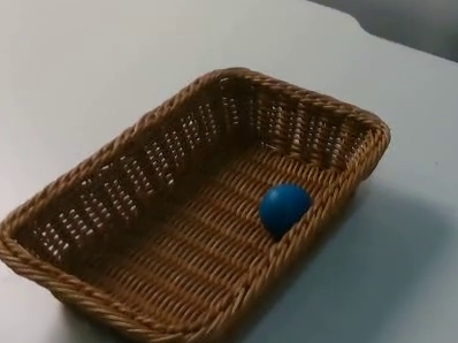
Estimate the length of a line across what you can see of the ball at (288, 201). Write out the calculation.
Actual size ≈ 4.3 cm
Opposite edges: (263, 226), (302, 188)
Apparent size = √((302 − 263)² + (226 − 188)²) = 54 px
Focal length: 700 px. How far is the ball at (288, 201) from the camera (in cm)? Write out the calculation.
Depth = focal length × actual size ÷ apparent size = 700 × 4.3 ÷ 54 = 55.7 cm
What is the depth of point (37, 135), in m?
0.69
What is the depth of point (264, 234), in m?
0.57
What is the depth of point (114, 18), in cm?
86.3
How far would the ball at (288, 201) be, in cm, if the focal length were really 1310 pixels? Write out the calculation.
Depth = focal length × actual size ÷ apparent size = 1310 × 4.3 ÷ 54 = 104.3 cm
